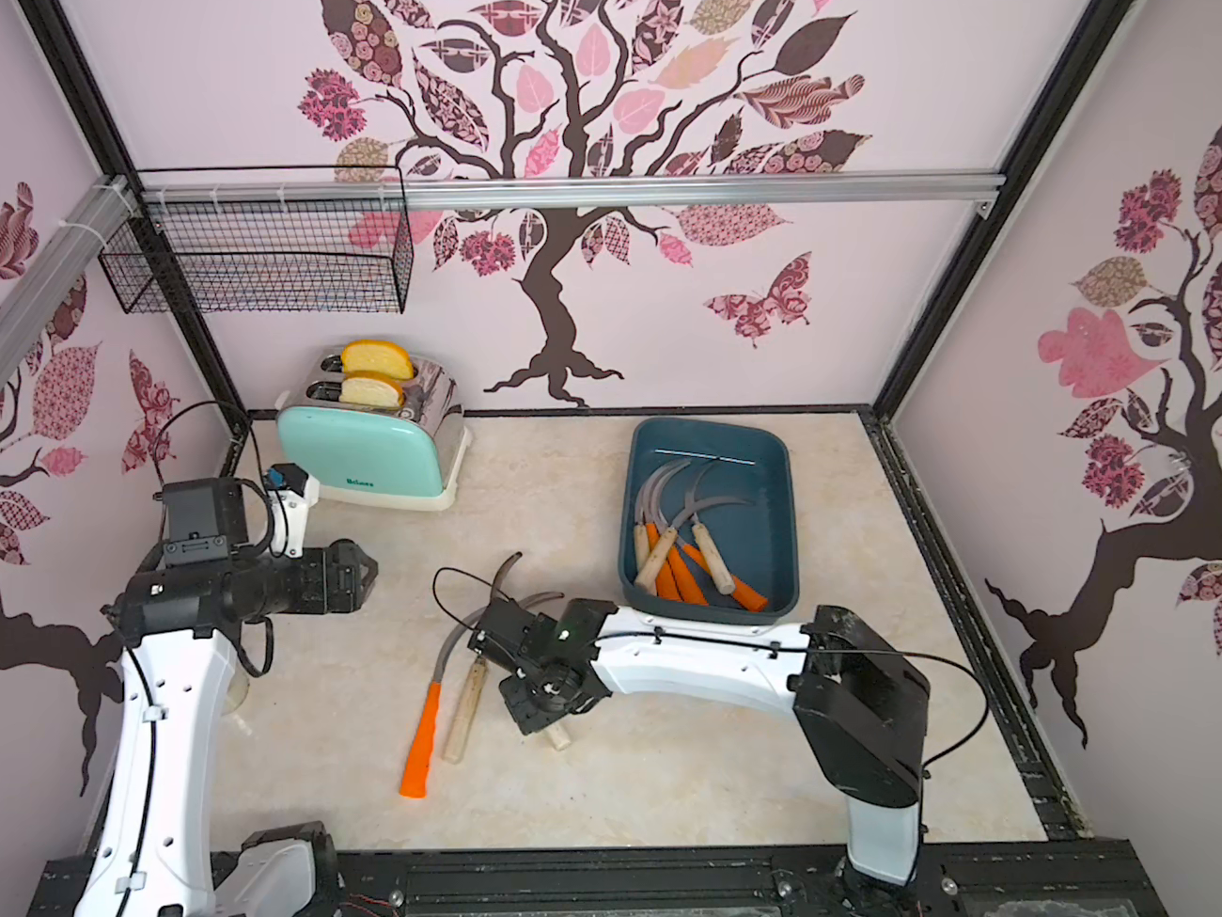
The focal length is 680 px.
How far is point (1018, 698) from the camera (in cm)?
95.2
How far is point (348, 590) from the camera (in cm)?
67.0
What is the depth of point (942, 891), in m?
0.751
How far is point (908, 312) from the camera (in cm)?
114.1
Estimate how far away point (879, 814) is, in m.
0.559
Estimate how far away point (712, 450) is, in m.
1.153
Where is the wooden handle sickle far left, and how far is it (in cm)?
(642, 528), 105.4 cm
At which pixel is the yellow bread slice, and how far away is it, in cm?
(358, 355), 102.8 cm
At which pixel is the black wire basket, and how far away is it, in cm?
(158, 259), 99.8 cm
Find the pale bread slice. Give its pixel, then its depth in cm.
(372, 388), 99.3 cm
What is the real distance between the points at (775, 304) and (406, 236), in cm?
61.0
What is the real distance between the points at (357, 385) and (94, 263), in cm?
34.7
